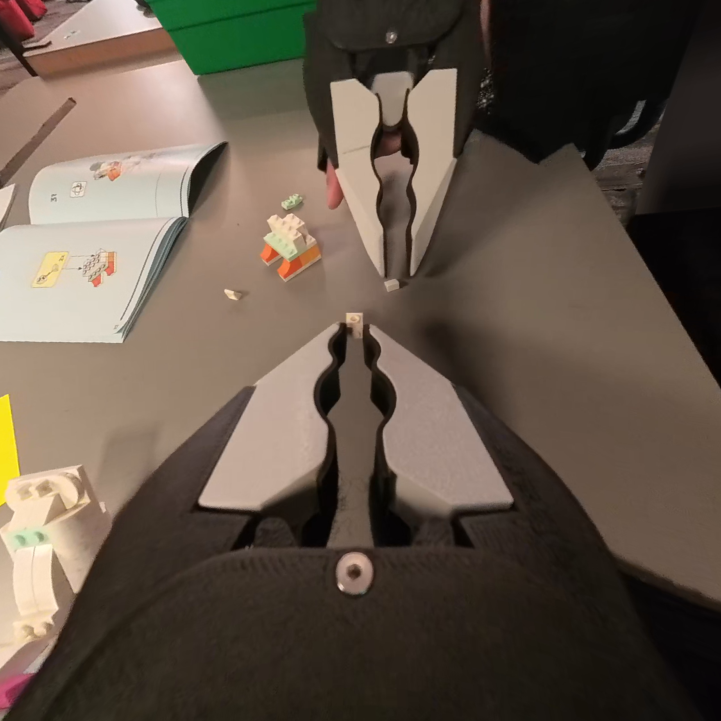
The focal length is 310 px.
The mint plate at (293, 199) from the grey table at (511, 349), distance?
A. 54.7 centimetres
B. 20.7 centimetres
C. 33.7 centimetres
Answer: B
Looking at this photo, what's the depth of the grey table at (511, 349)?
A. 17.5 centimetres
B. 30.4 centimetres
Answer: A
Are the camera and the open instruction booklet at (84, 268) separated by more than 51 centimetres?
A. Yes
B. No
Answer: B
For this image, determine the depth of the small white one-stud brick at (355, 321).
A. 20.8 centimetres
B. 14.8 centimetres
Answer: B
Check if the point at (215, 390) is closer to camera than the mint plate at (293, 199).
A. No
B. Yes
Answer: B
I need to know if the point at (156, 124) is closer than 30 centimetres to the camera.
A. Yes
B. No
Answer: B
